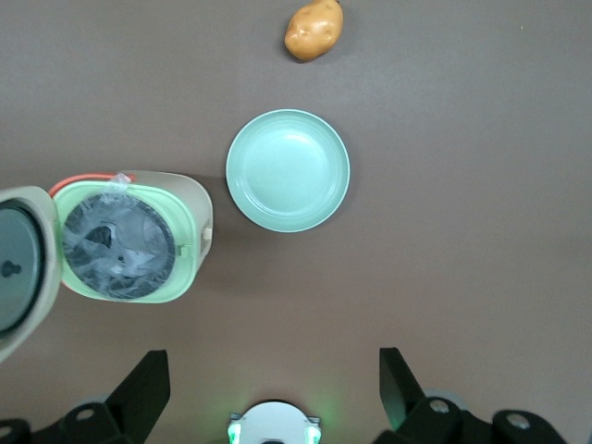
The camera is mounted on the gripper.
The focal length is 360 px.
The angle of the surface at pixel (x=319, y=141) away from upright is 74°.
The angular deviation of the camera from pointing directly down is 16°.
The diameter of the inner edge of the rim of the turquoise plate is 185 mm.
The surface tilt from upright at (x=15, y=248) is 0°.
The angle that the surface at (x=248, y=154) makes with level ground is 18°.
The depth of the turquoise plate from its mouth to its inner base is 16 mm.
